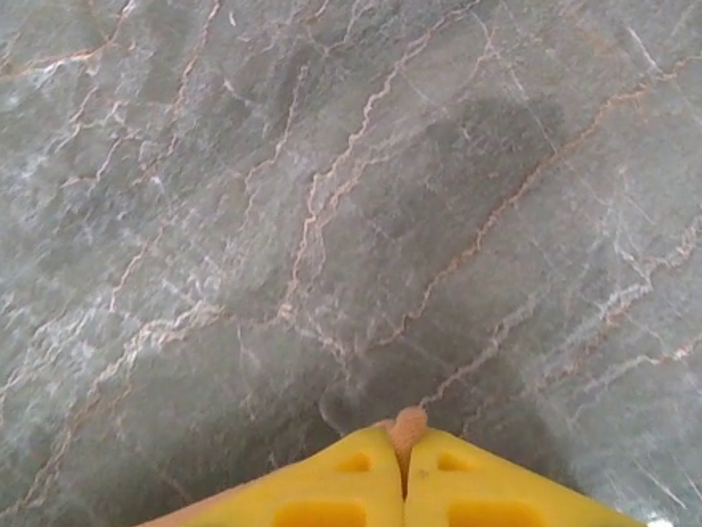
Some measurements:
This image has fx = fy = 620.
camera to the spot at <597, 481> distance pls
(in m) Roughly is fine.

It's 0.14m away.

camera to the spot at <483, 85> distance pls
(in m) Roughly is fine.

It's 0.13m away.

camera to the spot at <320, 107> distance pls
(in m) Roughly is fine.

It's 0.13m away.

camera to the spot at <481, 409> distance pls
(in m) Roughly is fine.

It's 0.14m away.

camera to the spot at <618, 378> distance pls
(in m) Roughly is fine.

It's 0.13m away.

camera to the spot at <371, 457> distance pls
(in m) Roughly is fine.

It's 0.08m away.

